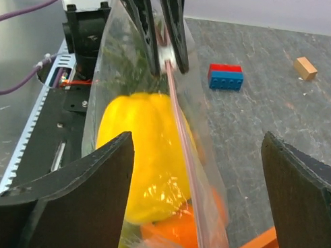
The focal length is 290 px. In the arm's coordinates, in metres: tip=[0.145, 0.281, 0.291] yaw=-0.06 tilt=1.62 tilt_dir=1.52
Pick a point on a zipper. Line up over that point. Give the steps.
Zipper: at (179, 119)
Where the gripper would land: (182, 185)
Gap right in the image ≈ -0.010 m
Gap up in the image ≈ 0.006 m
Image right, in the arm's axes = (cos(yaw), sin(yaw)) = (cos(-0.06), sin(-0.06)) = (0.998, -0.060)
Image up, in the arm's axes = (-sin(yaw), cos(yaw)) = (0.060, 0.998)
Move = gap right × image right + gap up × image up = -0.010 × (0.998, -0.060) + 0.006 × (0.060, 0.998) = (-0.010, 0.007) m
Target = tip + move = (0.145, 0.281) + (-0.010, 0.007) = (0.135, 0.288) m
Length of the move = √((-0.010)² + 0.007²) = 0.012 m
Lined up already (within 0.02 m)? 0.012 < 0.02, so yes
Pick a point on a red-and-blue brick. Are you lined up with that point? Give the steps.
Red-and-blue brick: at (226, 75)
Where the gripper would land: (182, 185)
Gap right in the image ≈ 0.097 m
Gap up in the image ≈ 0.333 m
Image right, in the arm's axes = (cos(yaw), sin(yaw)) = (cos(-0.06), sin(-0.06)) = (0.998, -0.060)
Image up, in the arm's axes = (-sin(yaw), cos(yaw)) = (0.060, 0.998)
Move = gap right × image right + gap up × image up = 0.097 × (0.998, -0.060) + 0.333 × (0.060, 0.998) = (0.117, 0.327) m
Target = tip + move = (0.145, 0.281) + (0.117, 0.327) = (0.262, 0.608) m
Length of the move = √(0.117² + 0.327²) = 0.347 m
Lined up (within 0.02 m)? 0.347 ≥ 0.02, so no
